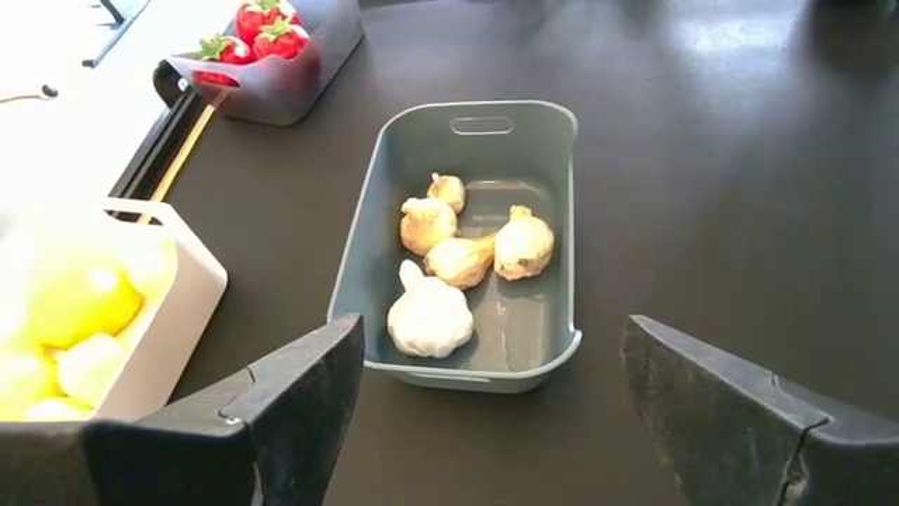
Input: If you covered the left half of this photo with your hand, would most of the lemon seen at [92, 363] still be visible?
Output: no
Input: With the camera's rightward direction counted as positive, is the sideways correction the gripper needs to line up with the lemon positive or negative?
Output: negative
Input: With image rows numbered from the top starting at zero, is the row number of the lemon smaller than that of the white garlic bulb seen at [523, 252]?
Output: no
